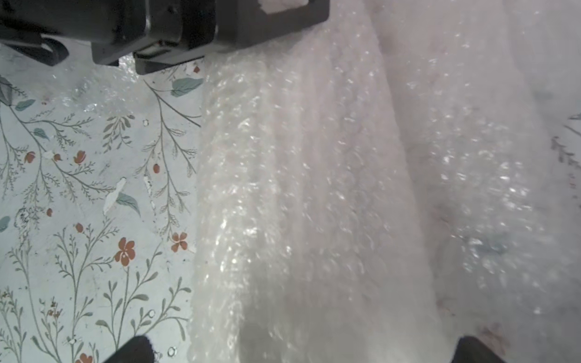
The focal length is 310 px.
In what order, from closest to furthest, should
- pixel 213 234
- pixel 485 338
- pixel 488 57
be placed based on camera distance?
pixel 213 234
pixel 485 338
pixel 488 57

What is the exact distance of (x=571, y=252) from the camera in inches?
6.80

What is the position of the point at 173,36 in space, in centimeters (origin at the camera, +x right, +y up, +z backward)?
(-4.9, 5.7, -13.4)

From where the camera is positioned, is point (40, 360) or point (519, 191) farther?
point (40, 360)

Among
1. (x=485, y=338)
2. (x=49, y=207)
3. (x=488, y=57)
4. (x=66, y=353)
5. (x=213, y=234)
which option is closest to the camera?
(x=213, y=234)

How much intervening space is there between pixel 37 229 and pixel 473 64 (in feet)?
1.220

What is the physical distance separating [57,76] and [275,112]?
0.261 metres

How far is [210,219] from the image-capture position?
0.146 metres

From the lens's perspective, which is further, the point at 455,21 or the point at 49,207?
the point at 49,207

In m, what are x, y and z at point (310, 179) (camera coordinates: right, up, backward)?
(0.010, 0.001, -0.146)

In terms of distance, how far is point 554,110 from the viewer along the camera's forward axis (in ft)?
0.639

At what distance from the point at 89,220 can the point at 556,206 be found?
33.8 centimetres

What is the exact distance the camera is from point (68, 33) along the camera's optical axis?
0.136m

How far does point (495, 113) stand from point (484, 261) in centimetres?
9.3

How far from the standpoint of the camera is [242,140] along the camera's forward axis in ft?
0.492

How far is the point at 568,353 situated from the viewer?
0.531ft

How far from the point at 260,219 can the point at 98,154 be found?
0.708ft

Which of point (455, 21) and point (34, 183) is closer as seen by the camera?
point (455, 21)

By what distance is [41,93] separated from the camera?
0.317 m

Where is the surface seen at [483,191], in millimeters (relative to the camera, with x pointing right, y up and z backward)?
(124, -6, -193)

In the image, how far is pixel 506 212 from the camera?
18.7 centimetres

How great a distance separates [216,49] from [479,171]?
0.174m

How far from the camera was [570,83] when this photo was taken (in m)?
0.196
